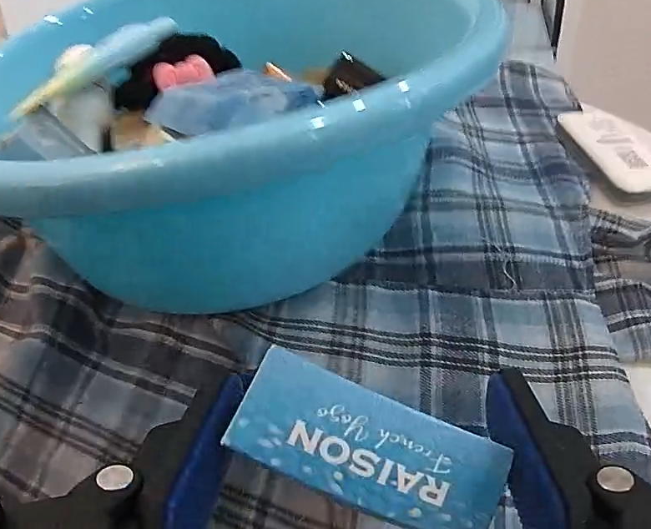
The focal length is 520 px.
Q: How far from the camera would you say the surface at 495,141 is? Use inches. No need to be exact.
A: 14 in
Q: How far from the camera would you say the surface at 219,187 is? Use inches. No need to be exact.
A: 5 in
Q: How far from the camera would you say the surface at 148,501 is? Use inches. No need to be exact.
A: 3 in
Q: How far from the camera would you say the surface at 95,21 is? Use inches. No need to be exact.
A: 12 in
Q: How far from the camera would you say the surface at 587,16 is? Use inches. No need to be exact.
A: 46 in
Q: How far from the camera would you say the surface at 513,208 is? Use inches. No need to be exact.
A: 11 in
